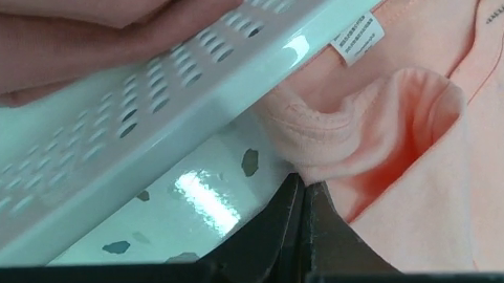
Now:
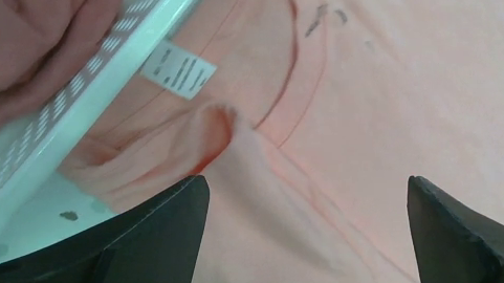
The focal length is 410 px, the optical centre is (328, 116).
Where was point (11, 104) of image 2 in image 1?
[120, 47]
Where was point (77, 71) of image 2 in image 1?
[207, 26]
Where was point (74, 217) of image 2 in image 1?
[147, 196]
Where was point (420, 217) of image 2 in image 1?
on the gripper
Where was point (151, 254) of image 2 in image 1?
on the gripper
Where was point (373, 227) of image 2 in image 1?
hidden
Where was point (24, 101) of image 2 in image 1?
[137, 47]
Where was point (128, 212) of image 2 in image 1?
on the gripper
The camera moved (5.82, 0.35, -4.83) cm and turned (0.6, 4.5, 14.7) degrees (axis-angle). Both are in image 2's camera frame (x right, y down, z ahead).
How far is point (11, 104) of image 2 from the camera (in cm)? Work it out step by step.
Same point in image 1: (120, 47)
Lens distortion: too large to triangulate
Estimated depth ~ 18.6 cm
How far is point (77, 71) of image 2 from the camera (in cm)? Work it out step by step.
Same point in image 1: (207, 26)
Lens distortion: small
Without the rotation = (207, 26) rotated by (-0.6, -4.5, -14.7) degrees = (153, 67)
Parallax in x = 153 - 77 = 76 px
Pixels from centre = 153 - 328 = -175 px
Depth = (focal length * move right - pixels from centre * move ahead) / parallax = (410 * 5.82 - (-175) * (-4.83)) / 76 = (2386.2 - 845.25) / 76 = 1540.95 / 76 = 20.3 cm
